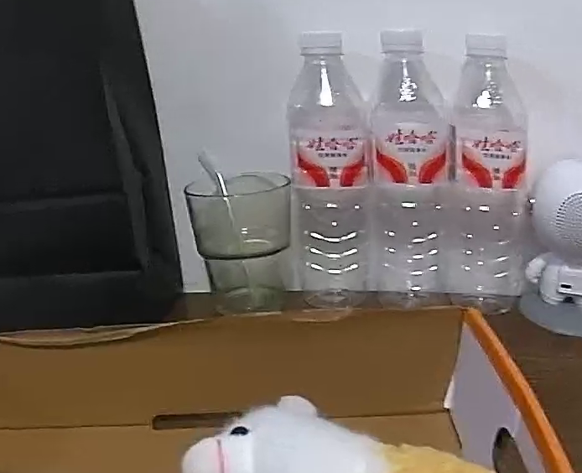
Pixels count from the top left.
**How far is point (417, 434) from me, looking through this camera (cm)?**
34.7 cm

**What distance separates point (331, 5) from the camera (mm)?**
495 mm

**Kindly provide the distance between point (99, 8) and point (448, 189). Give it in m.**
0.288 m

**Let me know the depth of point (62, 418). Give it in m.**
0.365 m

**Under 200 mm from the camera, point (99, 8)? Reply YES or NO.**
NO

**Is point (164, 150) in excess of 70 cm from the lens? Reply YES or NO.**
NO

